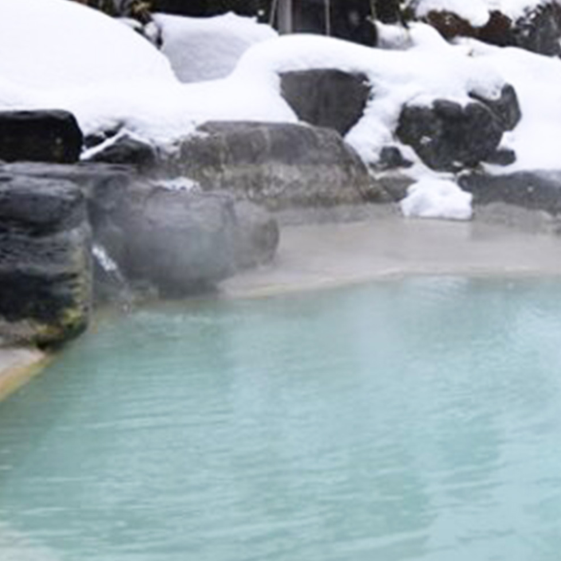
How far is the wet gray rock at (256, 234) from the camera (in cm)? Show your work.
Endpoints: (243, 198), (248, 269)
Physical size ≈ 37.8 cm
Apparent size = √((248 - 243)² + (269 - 198)²) = 71 px
Focal length ≈ 1280 px
Distance = focal length · physical size / apparent size = 1280 · 37.8 / 71 = 681.5 cm
